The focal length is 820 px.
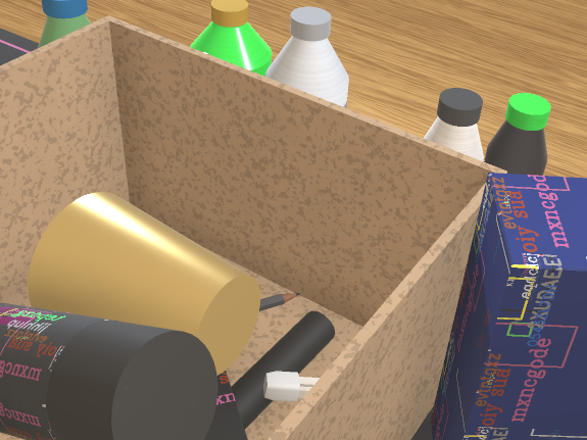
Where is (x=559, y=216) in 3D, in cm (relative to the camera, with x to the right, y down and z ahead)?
(12.4, -0.1, 37.5)

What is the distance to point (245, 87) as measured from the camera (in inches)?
20.87

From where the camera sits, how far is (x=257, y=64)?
2.225 ft

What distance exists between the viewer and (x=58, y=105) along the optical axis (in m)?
0.564

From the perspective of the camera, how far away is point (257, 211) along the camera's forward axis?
58.7 cm

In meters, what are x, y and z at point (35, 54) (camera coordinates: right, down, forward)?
(-0.163, -0.104, 0.531)

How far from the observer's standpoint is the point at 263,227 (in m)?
0.592

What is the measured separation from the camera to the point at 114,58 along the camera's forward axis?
59.0 cm

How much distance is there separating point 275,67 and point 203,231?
0.136 meters

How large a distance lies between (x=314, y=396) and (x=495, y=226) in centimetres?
12.2

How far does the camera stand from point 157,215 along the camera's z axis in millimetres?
660

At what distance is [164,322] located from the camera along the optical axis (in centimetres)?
41.6

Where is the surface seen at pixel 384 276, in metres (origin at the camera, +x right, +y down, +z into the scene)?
(0.061, 0.038, 0.546)

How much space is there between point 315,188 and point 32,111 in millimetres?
191

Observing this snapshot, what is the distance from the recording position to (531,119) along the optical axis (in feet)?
1.854
